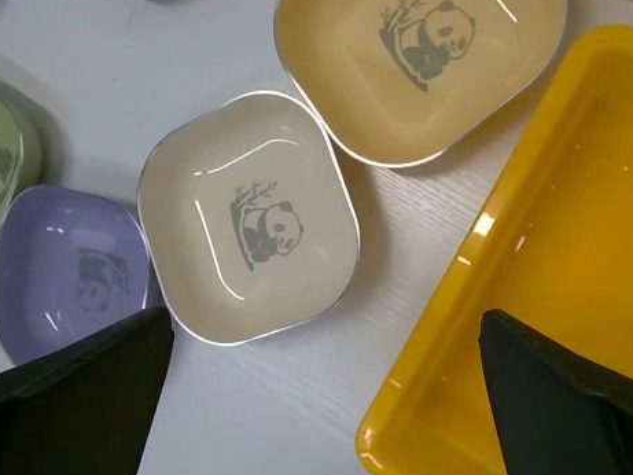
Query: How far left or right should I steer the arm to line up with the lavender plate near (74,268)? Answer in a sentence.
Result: Seen from the wrist camera, the lavender plate near (74,268) is offset from the fingertips by 8.2 in left.
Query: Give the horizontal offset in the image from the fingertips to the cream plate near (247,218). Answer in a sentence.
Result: The horizontal offset in the image from the tool tip to the cream plate near (247,218) is 2.4 in left.
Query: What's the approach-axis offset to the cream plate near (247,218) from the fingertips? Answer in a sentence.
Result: Measured along the approach axis, the fingertips are short of the cream plate near (247,218) by 6.8 in.
